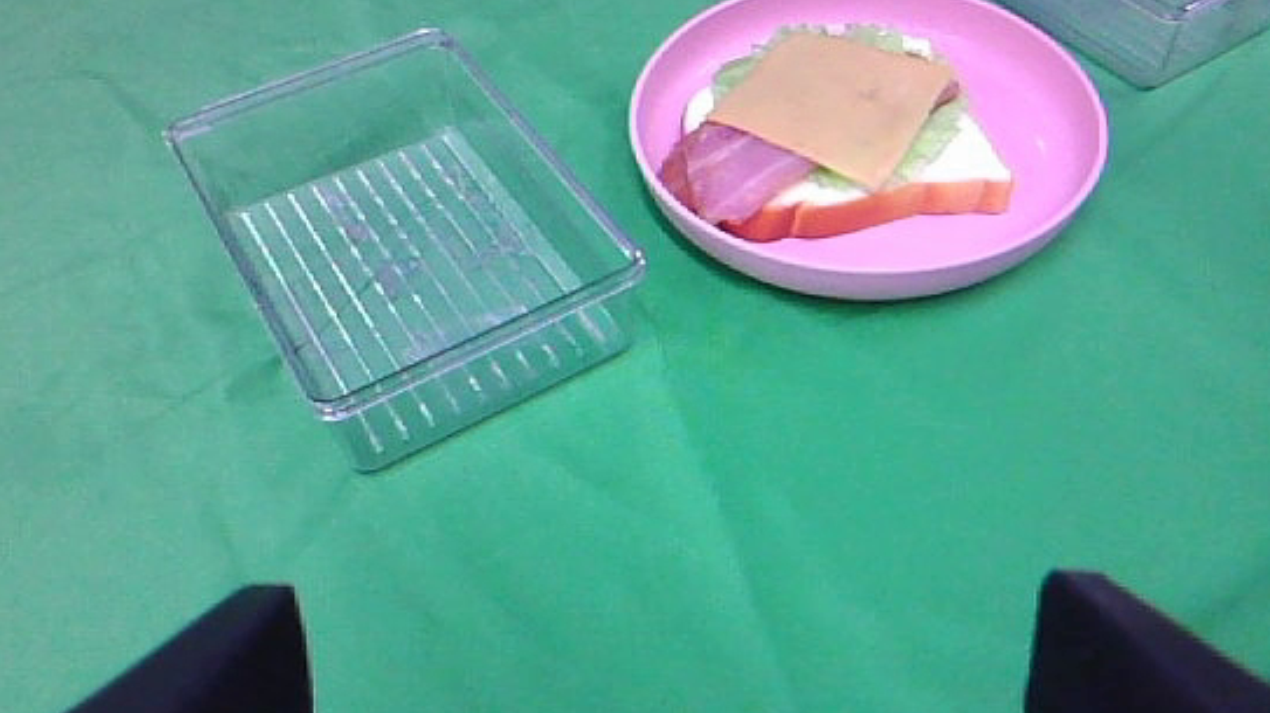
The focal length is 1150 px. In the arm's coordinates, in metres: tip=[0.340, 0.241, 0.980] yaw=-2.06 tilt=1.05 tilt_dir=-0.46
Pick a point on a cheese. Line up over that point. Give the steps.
Cheese: pixel (838, 101)
Spot straight below the gripper: below the image
Offset right in the image ≈ 0.075 m
Offset up in the image ≈ 0.368 m
Image right, in the arm's axes = (cos(yaw), sin(yaw)) = (cos(-2.06), sin(-2.06)) = (-0.470, -0.883)
Image up, in the arm's axes = (-sin(yaw), cos(yaw)) = (0.883, -0.470)
Move = offset right * image right + offset up * image up = 0.075 * (-0.470, -0.883) + 0.368 * (0.883, -0.470) = (0.290, -0.239) m
New position = tip + move = (0.340, 0.241) + (0.290, -0.239) = (0.630, 0.002) m
Length of the move = sqrt(0.290^2 + (-0.239)^2) = 0.376 m
Already lined up (within 0.02 m)? 0.376 >= 0.02, so no
